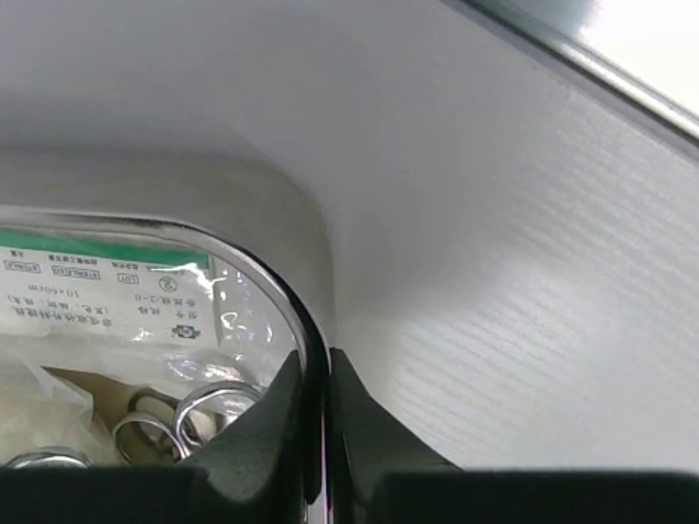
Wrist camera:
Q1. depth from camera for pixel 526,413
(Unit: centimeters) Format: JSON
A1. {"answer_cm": 15.4}

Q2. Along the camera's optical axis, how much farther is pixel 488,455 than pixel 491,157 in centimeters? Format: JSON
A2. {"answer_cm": 3.9}

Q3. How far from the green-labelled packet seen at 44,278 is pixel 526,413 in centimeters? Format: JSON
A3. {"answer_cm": 12.9}

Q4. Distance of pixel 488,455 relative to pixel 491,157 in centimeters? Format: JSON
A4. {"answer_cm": 8.6}

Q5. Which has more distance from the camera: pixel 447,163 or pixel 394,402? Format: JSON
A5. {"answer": "pixel 394,402"}

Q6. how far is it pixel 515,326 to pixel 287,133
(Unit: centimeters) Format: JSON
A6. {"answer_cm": 7.1}

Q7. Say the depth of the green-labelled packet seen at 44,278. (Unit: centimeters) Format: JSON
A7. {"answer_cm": 14.5}

